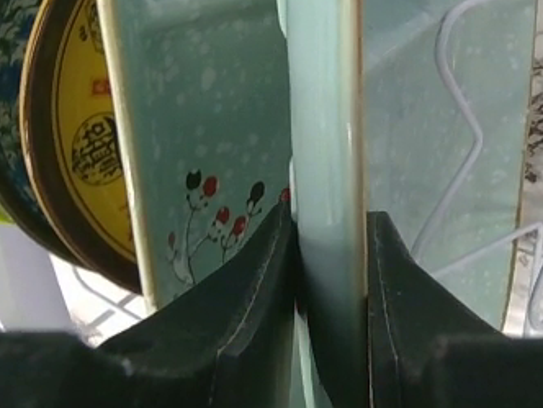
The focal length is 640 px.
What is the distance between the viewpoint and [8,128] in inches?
7.78

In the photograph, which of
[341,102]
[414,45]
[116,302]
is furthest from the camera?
[116,302]

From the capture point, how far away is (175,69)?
13.2cm

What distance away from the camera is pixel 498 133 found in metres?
0.208

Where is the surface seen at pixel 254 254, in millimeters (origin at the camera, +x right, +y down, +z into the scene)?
(-3, 9, 113)

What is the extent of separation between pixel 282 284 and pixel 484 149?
5.04 inches

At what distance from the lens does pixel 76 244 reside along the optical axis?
0.670 ft

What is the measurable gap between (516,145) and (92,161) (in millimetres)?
142

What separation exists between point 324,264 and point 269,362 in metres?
0.025

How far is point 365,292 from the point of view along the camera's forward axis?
0.355ft

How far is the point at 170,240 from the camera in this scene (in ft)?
0.489

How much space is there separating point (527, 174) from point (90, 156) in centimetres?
16.0

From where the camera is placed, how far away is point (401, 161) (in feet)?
0.565

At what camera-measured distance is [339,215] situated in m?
0.104

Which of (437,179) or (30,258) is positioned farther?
(30,258)

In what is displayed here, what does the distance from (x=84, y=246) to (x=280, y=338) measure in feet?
0.397

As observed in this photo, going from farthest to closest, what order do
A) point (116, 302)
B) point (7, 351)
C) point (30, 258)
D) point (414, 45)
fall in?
point (30, 258), point (116, 302), point (414, 45), point (7, 351)

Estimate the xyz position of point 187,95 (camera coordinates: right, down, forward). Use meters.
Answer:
(-0.017, -0.023, 0.137)

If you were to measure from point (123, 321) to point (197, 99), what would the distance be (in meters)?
0.389

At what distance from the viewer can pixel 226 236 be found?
0.161 metres

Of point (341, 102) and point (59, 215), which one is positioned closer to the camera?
point (341, 102)

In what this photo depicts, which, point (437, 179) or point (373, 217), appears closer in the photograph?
point (373, 217)

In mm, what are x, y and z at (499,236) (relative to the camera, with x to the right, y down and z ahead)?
(86, 13, 234)
